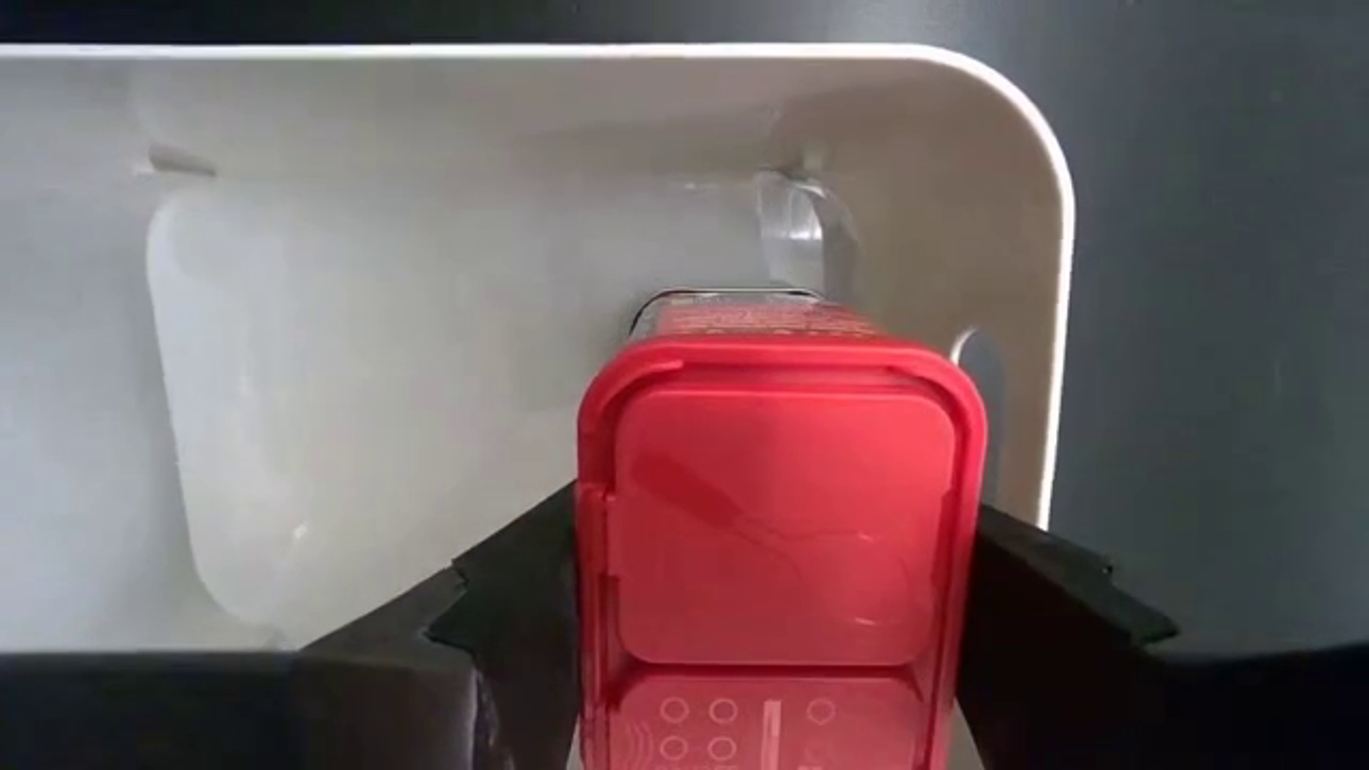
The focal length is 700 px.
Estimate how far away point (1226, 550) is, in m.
0.196
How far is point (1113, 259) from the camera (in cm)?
17.9
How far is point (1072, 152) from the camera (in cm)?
17.3
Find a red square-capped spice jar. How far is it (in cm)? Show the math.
Pixel: (777, 490)
Opposite edges: (578, 530), (972, 530)
Size in pixels = 972 - 578 = 394 px
Real size ≈ 4.5 cm
Distance from the camera = focal length · real size / size in pixels = 700 · 4.5 / 394 = 8.0 cm
